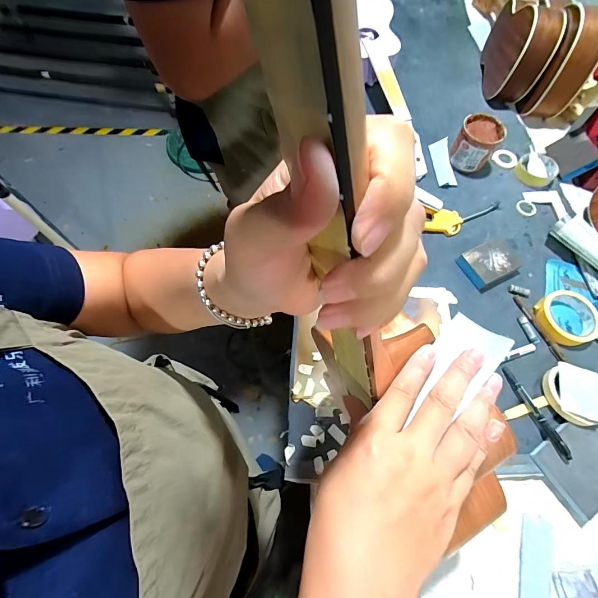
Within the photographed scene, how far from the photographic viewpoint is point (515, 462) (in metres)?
0.470

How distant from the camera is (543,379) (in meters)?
0.516

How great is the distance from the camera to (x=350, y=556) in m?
0.149

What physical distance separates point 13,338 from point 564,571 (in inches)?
26.22

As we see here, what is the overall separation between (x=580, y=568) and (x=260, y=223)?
639 mm

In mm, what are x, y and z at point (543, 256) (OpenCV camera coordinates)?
(479, -82, 621)

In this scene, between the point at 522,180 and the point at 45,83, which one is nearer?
the point at 522,180

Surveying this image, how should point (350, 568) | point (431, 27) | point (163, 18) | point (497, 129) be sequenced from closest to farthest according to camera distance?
point (350, 568)
point (163, 18)
point (497, 129)
point (431, 27)

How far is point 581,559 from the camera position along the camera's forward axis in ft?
1.413

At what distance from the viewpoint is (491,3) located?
2.961ft

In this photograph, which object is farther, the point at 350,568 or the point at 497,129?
the point at 497,129

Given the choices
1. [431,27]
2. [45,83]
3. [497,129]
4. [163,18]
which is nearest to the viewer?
[163,18]

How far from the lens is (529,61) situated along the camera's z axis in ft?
2.282

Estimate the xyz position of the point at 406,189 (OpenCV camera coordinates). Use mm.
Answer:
(32, -32, 94)

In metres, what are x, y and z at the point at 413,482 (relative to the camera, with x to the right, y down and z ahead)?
(0.061, 0.097, 0.166)

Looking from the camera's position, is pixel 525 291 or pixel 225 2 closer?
pixel 225 2

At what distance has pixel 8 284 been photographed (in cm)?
20.0

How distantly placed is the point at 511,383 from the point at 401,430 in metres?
0.442

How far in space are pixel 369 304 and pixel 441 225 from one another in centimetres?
59.0

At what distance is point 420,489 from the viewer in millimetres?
165

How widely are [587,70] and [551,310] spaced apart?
53.3 cm

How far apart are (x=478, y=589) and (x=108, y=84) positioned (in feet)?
8.242

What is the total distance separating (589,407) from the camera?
48.1 centimetres
